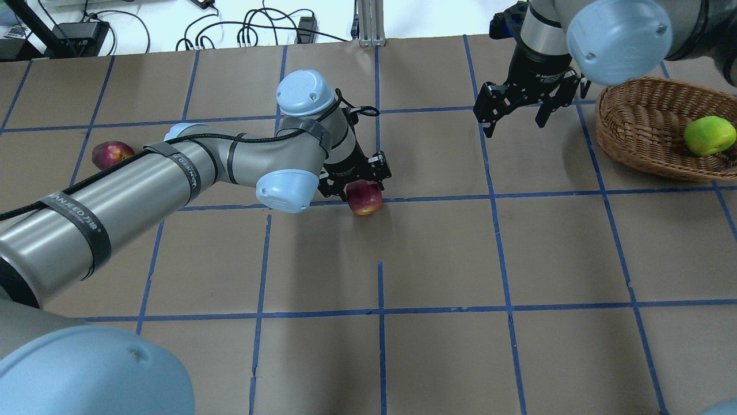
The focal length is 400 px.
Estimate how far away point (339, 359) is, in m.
0.751
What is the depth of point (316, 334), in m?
0.774
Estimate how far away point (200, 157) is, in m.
0.514
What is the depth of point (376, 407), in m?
0.716
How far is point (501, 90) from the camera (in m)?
0.581
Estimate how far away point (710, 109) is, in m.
0.888
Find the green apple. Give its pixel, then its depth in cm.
(706, 135), 81.7 cm
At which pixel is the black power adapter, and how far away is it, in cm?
(71, 39), 122.8 cm
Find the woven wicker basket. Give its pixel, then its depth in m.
(644, 124), 0.904 m
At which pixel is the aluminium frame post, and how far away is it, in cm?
(371, 12), 97.2 cm
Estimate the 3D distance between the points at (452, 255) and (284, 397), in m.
0.423
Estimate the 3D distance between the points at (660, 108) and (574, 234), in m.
0.388
